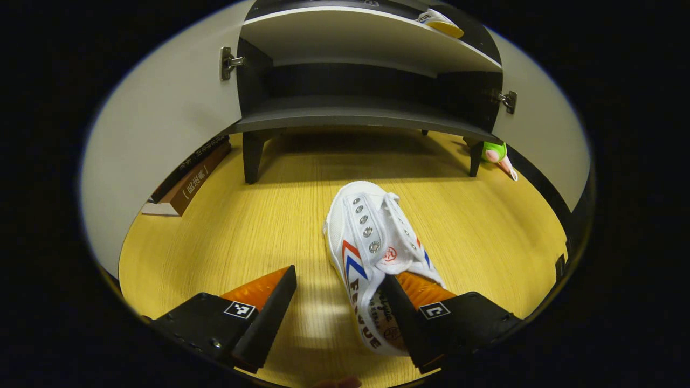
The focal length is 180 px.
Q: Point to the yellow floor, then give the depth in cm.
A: (242, 231), 20.1 centimeters
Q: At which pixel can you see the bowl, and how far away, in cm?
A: Not in this picture
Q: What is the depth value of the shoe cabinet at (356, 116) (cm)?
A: 20.2 centimeters
